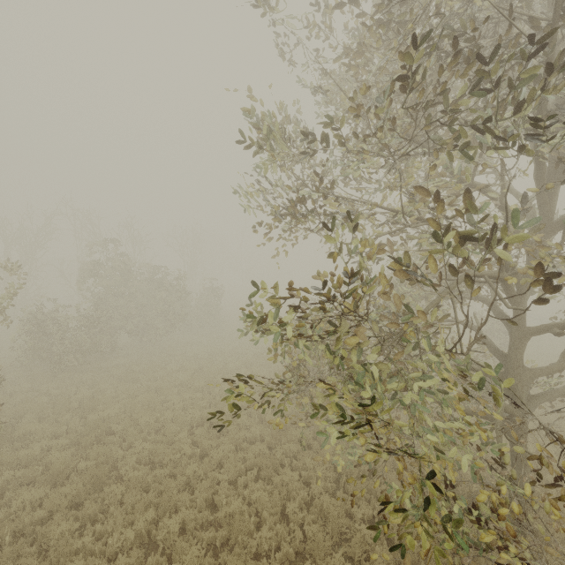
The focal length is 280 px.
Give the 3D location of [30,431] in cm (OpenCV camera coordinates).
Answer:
(-956, 564, 1072)

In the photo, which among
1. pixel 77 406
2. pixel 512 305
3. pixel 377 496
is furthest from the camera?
pixel 77 406

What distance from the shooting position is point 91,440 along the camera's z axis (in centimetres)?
1005

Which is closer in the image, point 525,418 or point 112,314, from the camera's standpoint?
point 525,418

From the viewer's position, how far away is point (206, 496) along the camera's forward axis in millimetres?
8016

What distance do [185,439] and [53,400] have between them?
8011mm

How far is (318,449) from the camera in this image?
10.5 meters

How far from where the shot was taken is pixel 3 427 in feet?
33.6

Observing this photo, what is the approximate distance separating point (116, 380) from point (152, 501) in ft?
32.0

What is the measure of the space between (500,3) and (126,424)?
15.5 meters

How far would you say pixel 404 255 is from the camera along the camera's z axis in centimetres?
370

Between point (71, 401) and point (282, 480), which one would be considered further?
point (71, 401)

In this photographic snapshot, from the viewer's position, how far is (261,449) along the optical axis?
9.88 meters

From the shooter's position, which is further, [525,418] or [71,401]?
[71,401]

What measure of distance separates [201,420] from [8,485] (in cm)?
587

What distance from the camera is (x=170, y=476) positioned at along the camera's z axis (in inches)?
359

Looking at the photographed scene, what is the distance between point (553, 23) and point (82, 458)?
15540 mm

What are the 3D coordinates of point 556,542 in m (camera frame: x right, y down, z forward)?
(3.94, 3.74, 4.06)

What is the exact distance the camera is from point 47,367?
55.8 feet

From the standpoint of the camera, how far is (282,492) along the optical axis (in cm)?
837

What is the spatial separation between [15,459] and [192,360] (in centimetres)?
971

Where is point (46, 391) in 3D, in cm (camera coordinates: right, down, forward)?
(-1166, 538, 1395)

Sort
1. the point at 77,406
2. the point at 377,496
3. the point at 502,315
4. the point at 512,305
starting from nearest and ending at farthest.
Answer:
the point at 512,305
the point at 502,315
the point at 377,496
the point at 77,406
